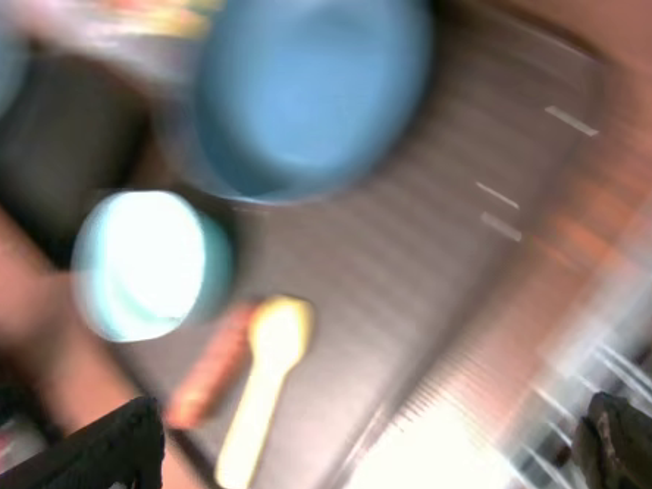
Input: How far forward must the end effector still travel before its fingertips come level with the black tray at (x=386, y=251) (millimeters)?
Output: Still 243 millimeters.
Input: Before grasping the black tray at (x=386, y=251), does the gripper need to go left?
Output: no
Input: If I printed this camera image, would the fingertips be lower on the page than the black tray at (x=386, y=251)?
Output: Yes.
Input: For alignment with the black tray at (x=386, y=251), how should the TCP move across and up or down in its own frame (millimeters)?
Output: You'd move 15 millimeters to the right and 64 millimeters down.
